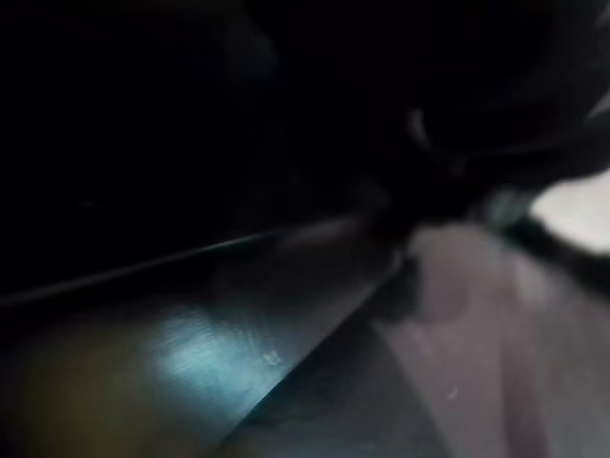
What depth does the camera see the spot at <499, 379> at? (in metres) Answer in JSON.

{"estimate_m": 0.089}

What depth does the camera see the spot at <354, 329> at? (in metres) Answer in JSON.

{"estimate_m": 0.087}

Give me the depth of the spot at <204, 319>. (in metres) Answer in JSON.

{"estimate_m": 0.070}

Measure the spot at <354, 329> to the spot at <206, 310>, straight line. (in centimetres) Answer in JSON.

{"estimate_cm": 4.3}

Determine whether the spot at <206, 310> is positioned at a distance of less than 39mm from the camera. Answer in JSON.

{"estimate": false}

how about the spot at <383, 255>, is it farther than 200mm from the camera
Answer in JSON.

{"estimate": false}

